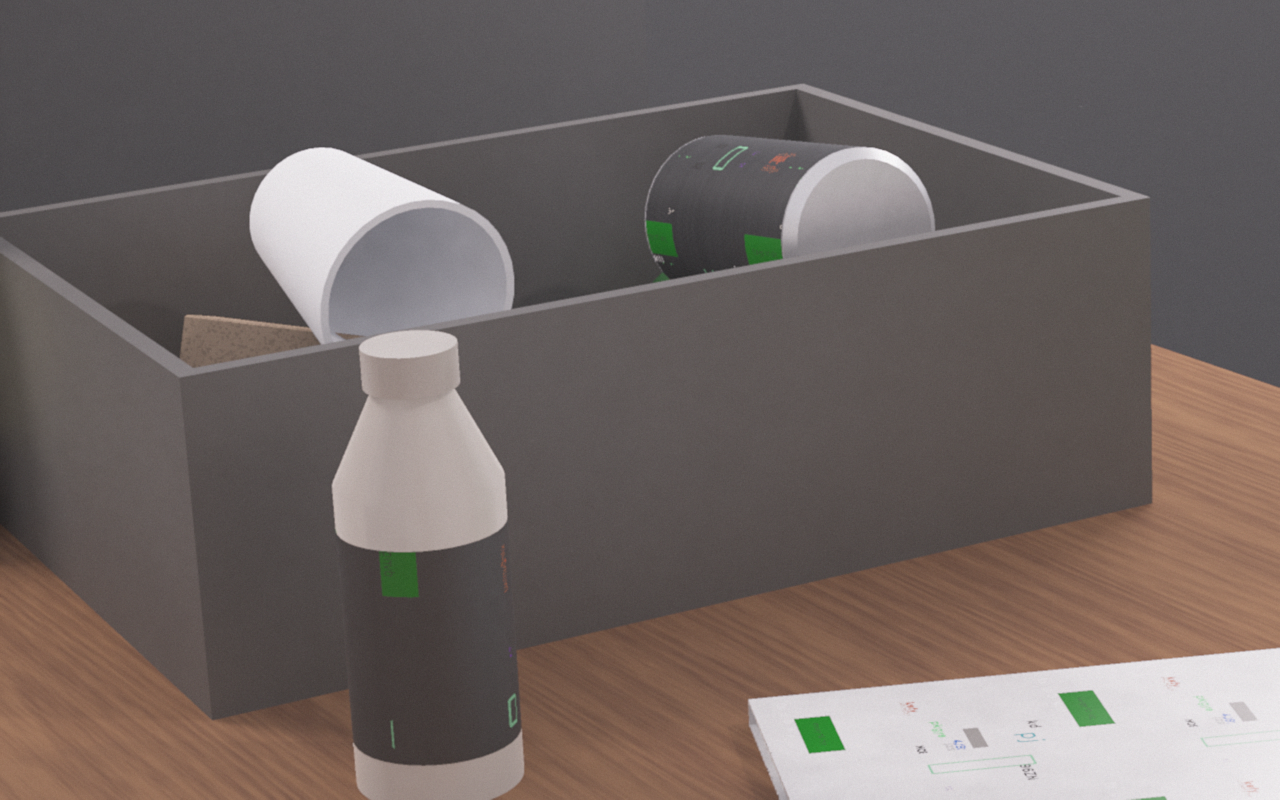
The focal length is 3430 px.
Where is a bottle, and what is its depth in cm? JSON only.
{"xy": [426, 584], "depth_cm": 104.4}
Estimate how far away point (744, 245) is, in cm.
129.6
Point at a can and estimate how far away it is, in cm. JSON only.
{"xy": [776, 202], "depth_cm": 127.7}
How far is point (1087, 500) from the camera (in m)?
1.290
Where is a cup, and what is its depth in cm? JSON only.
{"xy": [388, 262], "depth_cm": 131.2}
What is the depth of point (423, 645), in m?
1.049
